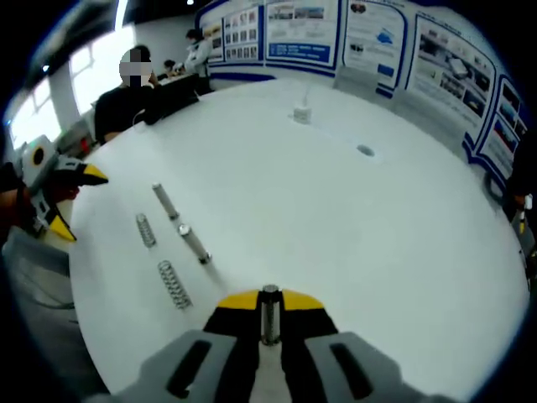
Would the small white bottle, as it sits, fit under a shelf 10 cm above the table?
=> Yes
